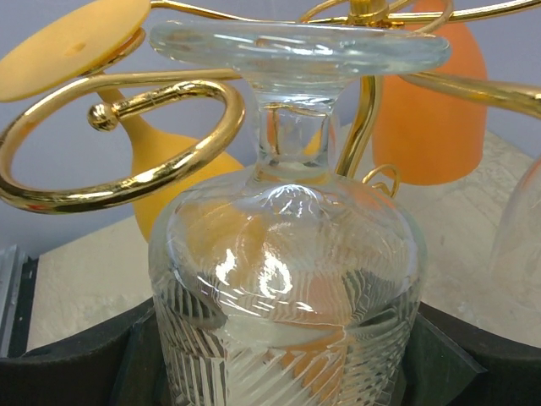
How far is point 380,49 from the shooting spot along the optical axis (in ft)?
0.225

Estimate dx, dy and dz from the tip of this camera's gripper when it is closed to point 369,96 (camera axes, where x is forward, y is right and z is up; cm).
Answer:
(0.8, 3.8, 8.2)

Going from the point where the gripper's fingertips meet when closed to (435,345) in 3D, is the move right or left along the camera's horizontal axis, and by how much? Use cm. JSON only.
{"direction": "right", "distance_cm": 3.1}

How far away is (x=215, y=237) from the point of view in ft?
0.253

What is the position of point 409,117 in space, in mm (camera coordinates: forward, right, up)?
(235, 91, 56)

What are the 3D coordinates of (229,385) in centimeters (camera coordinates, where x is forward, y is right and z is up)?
(7.2, -0.8, -3.6)

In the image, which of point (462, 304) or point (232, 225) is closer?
point (232, 225)

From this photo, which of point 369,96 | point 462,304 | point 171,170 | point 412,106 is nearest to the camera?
point 171,170

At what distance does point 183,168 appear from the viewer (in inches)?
2.54

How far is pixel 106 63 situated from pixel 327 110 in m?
0.098

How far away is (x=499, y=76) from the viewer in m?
0.492

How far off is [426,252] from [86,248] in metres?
0.487

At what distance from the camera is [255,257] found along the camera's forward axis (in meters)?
0.072

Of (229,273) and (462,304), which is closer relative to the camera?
(229,273)

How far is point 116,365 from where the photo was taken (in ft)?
0.234

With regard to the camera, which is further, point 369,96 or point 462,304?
point 462,304

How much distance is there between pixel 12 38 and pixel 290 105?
0.494 metres

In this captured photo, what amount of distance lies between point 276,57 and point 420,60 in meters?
0.028

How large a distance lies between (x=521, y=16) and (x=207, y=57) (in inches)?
20.37

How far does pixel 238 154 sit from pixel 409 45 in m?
0.556

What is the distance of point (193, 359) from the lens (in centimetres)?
7.4

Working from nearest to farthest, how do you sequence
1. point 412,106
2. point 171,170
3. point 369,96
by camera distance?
point 171,170, point 369,96, point 412,106

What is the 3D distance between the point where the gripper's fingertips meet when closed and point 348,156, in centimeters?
7.1

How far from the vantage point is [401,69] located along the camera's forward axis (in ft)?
0.232

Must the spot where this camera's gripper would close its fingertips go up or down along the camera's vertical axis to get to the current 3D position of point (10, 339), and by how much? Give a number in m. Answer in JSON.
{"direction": "down", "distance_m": 0.141}

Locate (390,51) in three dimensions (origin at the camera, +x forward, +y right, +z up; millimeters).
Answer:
(69, 23, 29)

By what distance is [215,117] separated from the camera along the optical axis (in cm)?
57.8
